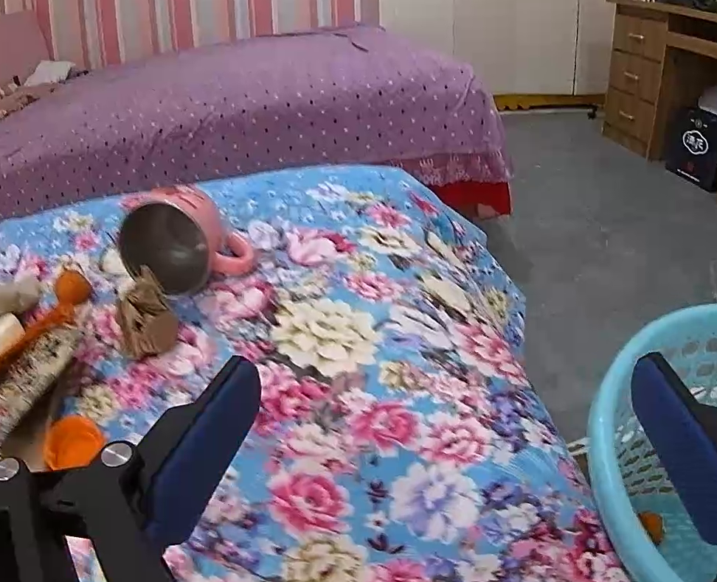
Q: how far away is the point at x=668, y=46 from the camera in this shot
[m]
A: 1.364 metres.
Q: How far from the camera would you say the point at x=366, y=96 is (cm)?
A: 94.1 centimetres.
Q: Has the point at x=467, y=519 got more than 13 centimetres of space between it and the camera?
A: Yep.
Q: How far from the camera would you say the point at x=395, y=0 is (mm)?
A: 1961 millimetres.
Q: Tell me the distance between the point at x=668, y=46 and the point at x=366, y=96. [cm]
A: 144.3 centimetres.
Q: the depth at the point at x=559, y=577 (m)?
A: 0.148 metres.
